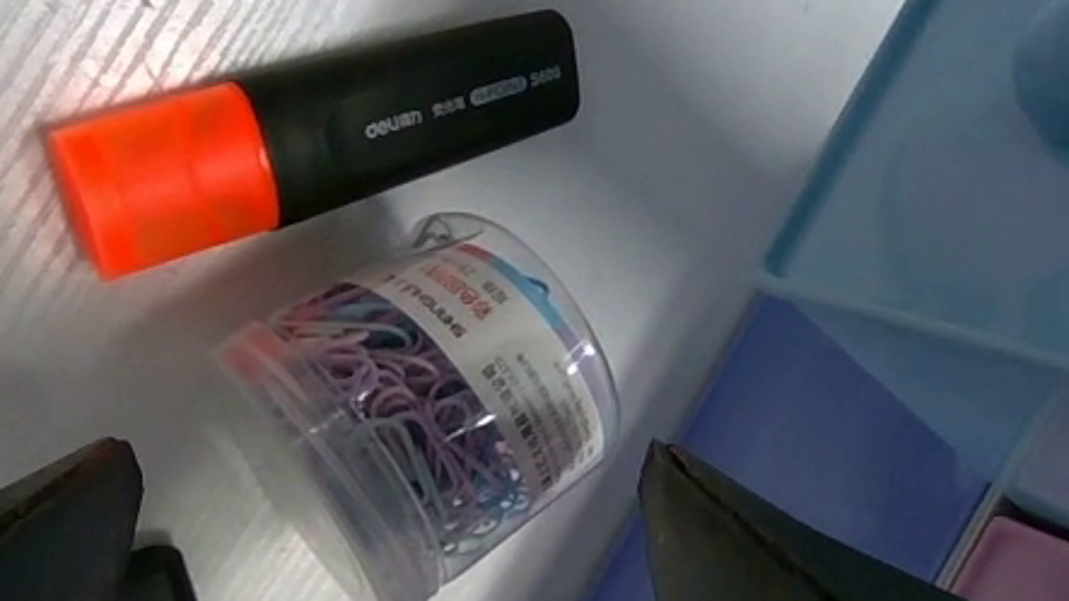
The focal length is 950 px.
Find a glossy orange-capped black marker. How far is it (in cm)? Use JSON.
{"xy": [170, 177], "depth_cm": 15.6}
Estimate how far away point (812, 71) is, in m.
0.25
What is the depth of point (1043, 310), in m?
0.11
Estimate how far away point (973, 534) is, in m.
0.20
